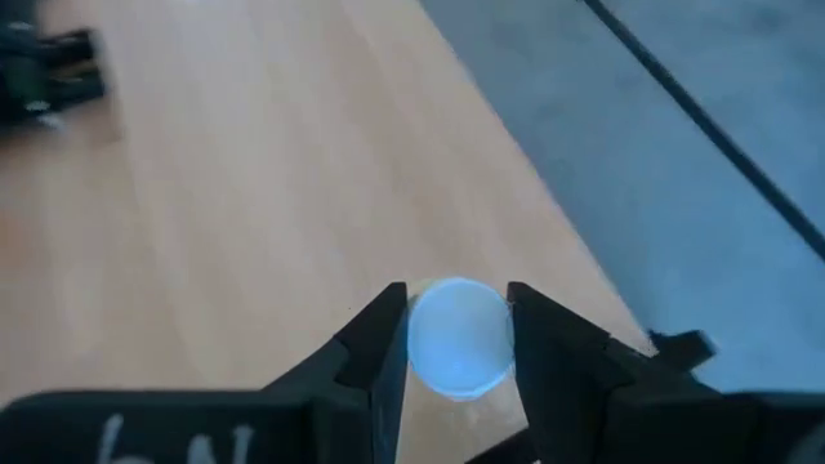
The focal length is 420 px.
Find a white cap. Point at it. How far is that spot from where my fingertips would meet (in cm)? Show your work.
Where the fingertips would meet: pixel (452, 300), depth ≈ 10.9 cm
White cap: pixel (459, 335), depth ≈ 9.4 cm
Ahead = object depth - fingertip depth = 9.4 - 10.9 = -1.5 cm
Right of the fingertips ≈ 0.0 cm
Down from the fingertips ≈ 0.6 cm
Straight-line distance = sqrt(ahead^2 + right^2 + down^2) = sqrt((-1.5)^2 + 0.0^2 + 0.6^2) = 1.6 cm
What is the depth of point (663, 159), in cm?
137.3
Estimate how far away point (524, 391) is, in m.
0.088
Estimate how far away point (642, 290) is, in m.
1.191
